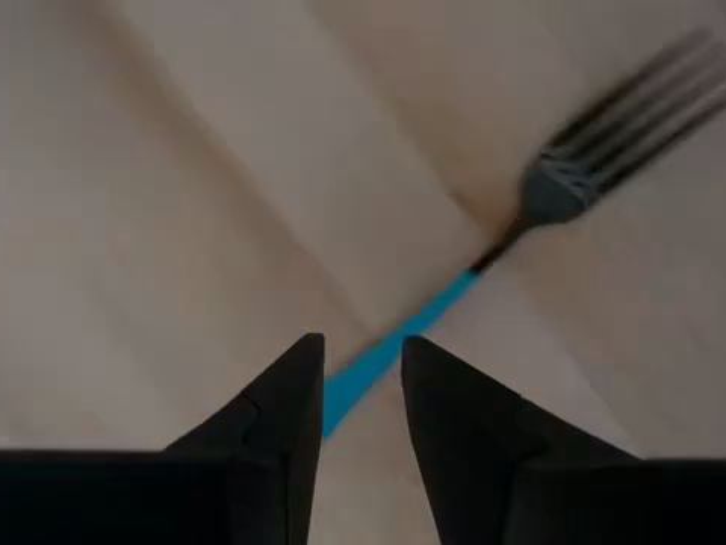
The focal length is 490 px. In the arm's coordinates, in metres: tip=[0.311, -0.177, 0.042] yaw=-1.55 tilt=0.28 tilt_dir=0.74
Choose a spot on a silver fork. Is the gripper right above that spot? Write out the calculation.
Silver fork: pixel (691, 80)
Going straight down, the gripper lands at: (388, 314)
Gap right in the image ≈ 0.083 m
Gap up in the image ≈ 0.069 m
Image right, in the arm's axes = (cos(yaw), sin(yaw)) = (cos(-1.55), sin(-1.55)) = (0.021, -1.000)
Image up, in the arm's axes = (-sin(yaw), cos(yaw)) = (1.000, 0.021)
Move = gap right × image right + gap up × image up = 0.083 × (0.021, -1.000) + 0.069 × (1.000, 0.021) = (0.071, -0.082) m
Goal = tip + move = (0.311, -0.177) + (0.071, -0.082) = (0.382, -0.259) m
Length of the move = √(0.071² + (-0.082)²) = 0.108 m
Lined up (within 0.02 m)? 0.108 ≥ 0.02, so no
